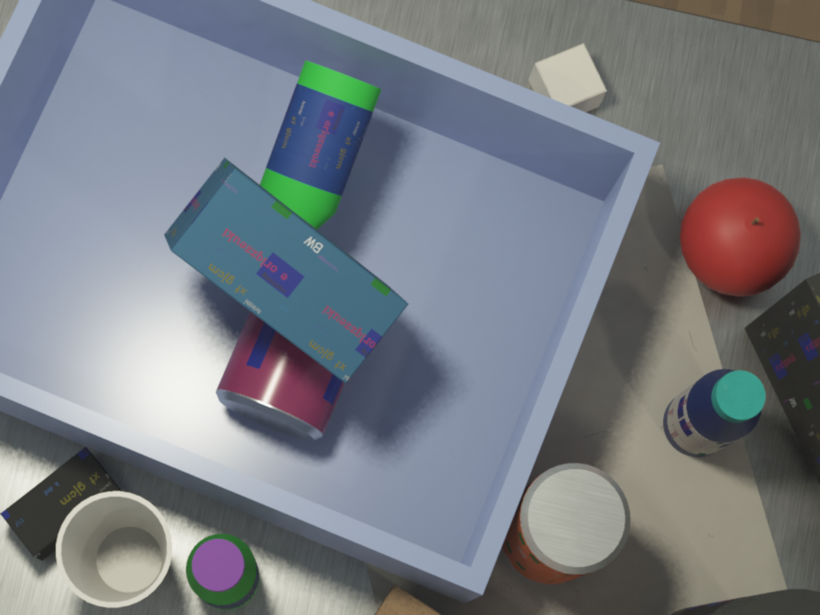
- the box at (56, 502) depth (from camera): 1.14 meters
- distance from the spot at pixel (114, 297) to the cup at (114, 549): 0.17 meters
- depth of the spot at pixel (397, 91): 1.19 meters
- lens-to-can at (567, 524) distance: 1.07 meters
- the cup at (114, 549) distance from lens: 1.17 meters
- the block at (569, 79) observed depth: 1.22 meters
